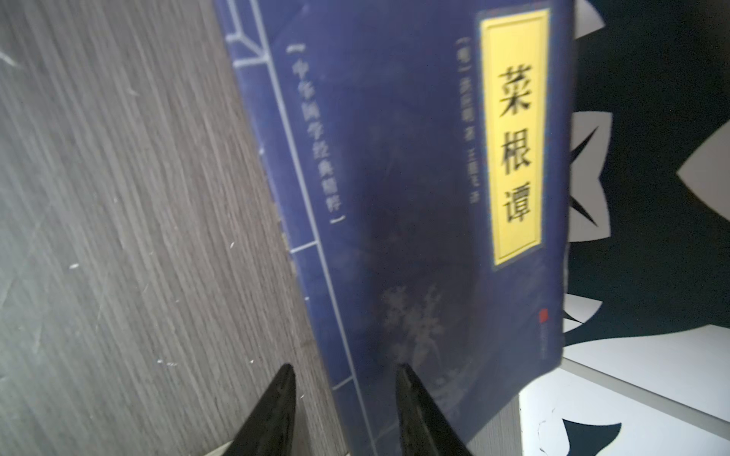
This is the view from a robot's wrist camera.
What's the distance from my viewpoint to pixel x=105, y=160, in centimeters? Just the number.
11.3

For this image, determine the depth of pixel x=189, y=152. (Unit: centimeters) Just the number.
12.7

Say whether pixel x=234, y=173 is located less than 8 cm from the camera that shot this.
no

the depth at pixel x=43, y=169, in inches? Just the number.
4.1

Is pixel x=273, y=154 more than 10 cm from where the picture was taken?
no

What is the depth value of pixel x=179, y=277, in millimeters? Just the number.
130

